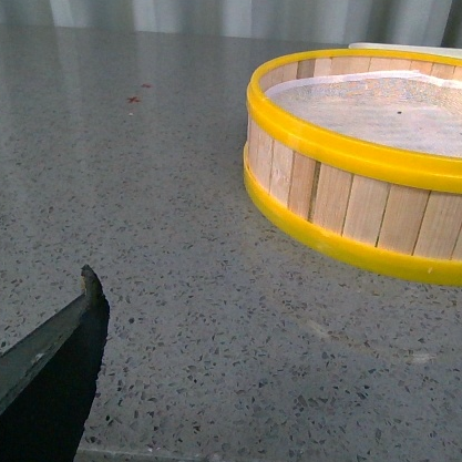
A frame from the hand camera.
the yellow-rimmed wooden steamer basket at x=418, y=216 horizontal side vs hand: Right
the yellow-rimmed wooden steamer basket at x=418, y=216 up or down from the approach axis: Down
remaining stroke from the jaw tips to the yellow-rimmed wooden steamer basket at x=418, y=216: 10 cm
